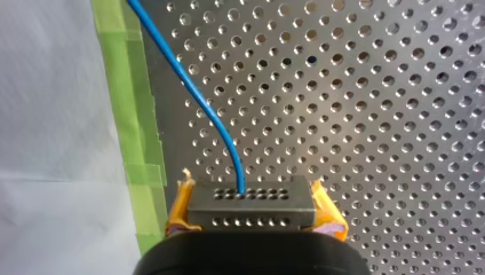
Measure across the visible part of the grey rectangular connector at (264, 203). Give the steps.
Actual size ≈ 3.9 cm
Opposite edges: (191, 203), (312, 203)
Apparent size = 312 − 191 = 121 px
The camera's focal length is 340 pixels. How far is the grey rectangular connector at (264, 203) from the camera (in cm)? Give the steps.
Distance from the camera = focal length × actual size / apparent size = 340 × 3.9 / 121 = 11.0 cm
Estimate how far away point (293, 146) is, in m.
0.317
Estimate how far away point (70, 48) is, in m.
0.312
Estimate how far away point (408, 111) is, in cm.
28.8
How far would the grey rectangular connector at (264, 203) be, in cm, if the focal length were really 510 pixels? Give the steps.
Distance from the camera = focal length × actual size / apparent size = 510 × 3.9 / 121 = 16.4 cm
